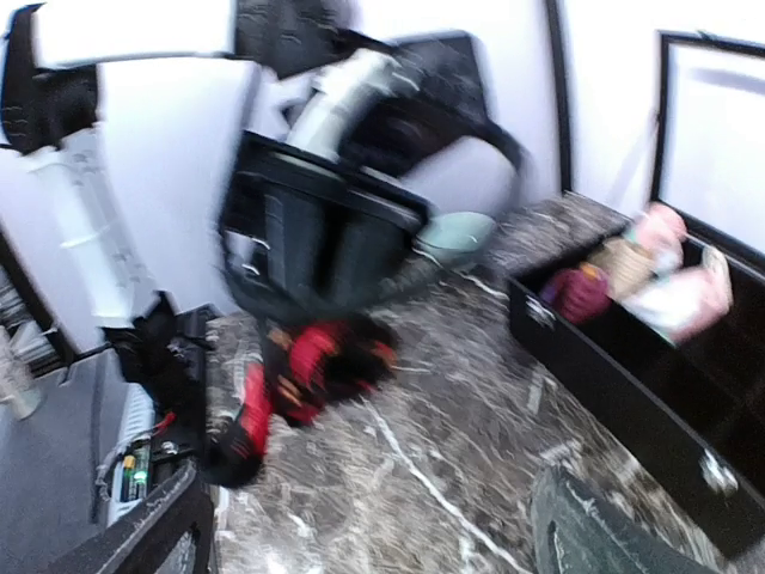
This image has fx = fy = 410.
<question>How far does the TCP still need to travel forward to reach the level of the black compartmented case at (684, 405)?</question>
<answer>About 149 millimetres</answer>
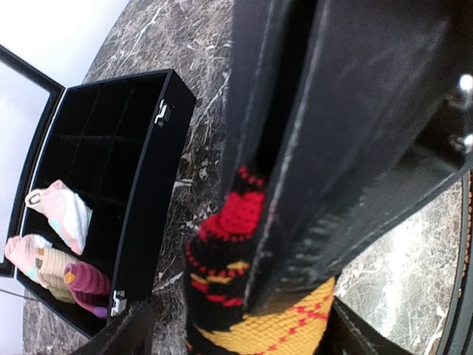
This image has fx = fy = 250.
<question>How far does the TCP still need to travel forward to reach the level of the black compartmented case at (112, 140)?</question>
<answer>About 251 millimetres</answer>
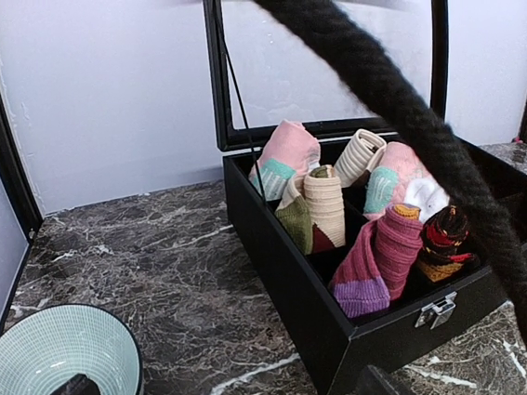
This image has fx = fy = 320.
<question>How far does the TCP still need to travel forward to reach the level of the sock at (292, 149)?</question>
<answer>About 219 millimetres</answer>
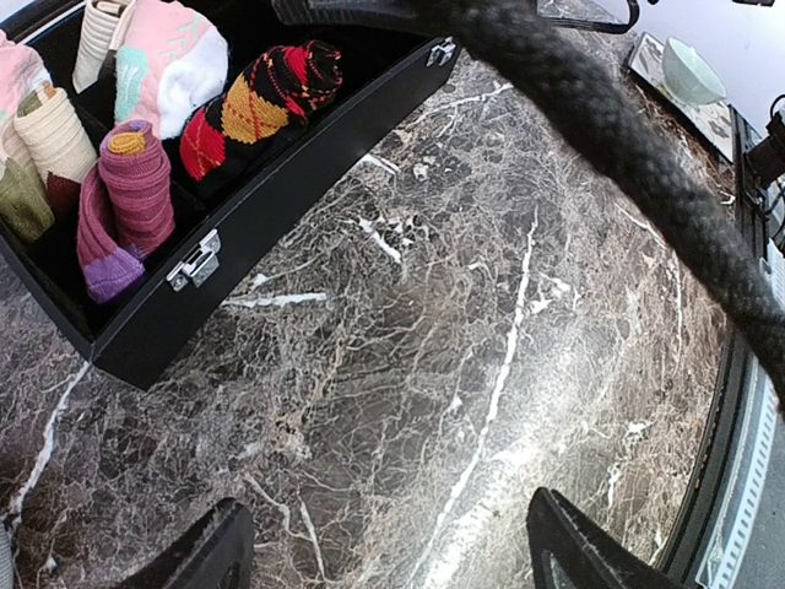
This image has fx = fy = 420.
<question>How far does the TCP still need to travel forward to reach the level of the sock at (292, 80)?</question>
<answer>About 129 millimetres</answer>
